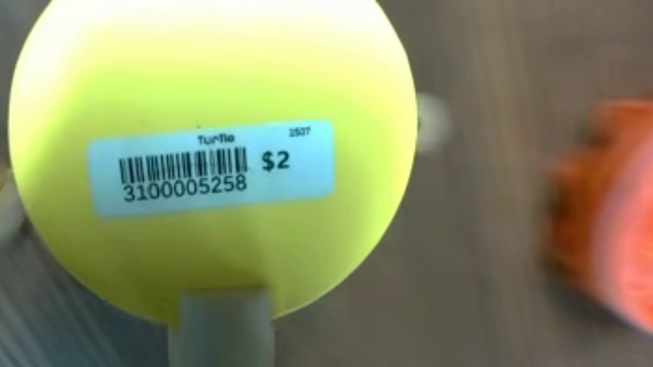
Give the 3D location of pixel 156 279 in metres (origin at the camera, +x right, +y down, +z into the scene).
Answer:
(-0.023, 0.013, 0.079)

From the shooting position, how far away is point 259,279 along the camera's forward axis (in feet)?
0.267

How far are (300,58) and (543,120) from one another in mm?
83

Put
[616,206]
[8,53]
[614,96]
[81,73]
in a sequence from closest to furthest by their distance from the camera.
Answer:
[81,73] < [8,53] < [616,206] < [614,96]

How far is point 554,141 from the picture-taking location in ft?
0.477

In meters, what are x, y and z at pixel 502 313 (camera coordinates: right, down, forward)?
(0.042, 0.032, 0.155)

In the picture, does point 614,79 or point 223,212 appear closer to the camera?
point 223,212

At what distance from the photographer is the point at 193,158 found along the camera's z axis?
76mm

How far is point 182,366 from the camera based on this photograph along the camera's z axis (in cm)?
7.9

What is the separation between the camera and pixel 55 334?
0.117 meters

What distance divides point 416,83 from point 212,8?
0.211 feet

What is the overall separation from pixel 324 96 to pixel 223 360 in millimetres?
37

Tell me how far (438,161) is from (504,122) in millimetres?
17

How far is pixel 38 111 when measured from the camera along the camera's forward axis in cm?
7.5

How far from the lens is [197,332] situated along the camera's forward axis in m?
0.079

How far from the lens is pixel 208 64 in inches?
2.91

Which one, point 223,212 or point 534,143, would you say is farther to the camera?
point 534,143
